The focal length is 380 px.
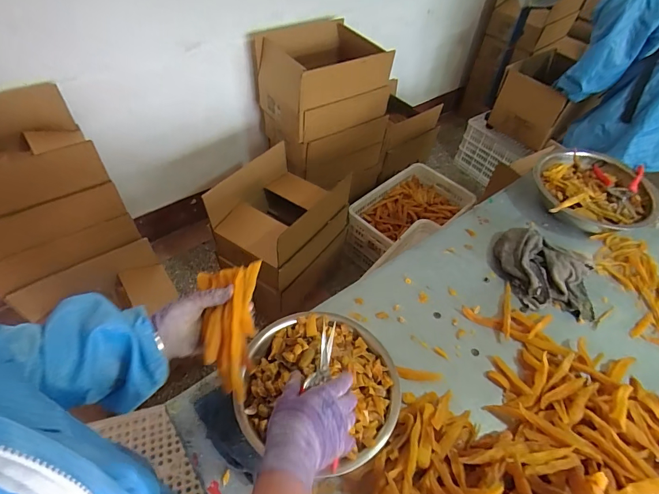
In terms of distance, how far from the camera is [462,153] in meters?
2.457

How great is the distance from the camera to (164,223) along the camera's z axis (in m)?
1.726

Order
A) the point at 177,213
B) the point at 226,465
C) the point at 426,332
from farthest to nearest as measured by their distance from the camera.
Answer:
the point at 177,213 → the point at 426,332 → the point at 226,465

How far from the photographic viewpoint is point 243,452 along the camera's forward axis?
0.565 m

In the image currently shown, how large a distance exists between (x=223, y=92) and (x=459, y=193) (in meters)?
1.186

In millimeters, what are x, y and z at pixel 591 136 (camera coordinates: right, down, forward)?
(1189, -503, 1730)

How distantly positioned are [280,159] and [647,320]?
121.9 centimetres

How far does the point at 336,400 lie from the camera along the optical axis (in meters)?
0.490

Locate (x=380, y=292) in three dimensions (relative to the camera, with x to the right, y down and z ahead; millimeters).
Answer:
(111, 99, 821)

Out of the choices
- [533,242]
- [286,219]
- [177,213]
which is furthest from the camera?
[177,213]

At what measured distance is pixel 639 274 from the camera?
0.890 m

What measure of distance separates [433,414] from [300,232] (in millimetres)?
811

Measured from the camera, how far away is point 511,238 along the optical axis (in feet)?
2.958

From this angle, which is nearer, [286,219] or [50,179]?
[50,179]

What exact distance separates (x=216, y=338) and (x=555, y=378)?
588mm

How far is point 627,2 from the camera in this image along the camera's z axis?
1.467 metres

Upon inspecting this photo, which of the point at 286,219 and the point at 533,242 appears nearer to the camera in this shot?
the point at 533,242

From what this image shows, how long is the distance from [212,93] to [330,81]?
0.558m

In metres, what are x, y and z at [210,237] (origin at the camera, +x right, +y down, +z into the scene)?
(-0.573, -0.044, 1.823)

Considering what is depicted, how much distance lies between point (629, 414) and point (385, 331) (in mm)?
422

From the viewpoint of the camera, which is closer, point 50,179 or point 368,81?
point 50,179

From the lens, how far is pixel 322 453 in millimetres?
446

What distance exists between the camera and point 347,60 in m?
1.431
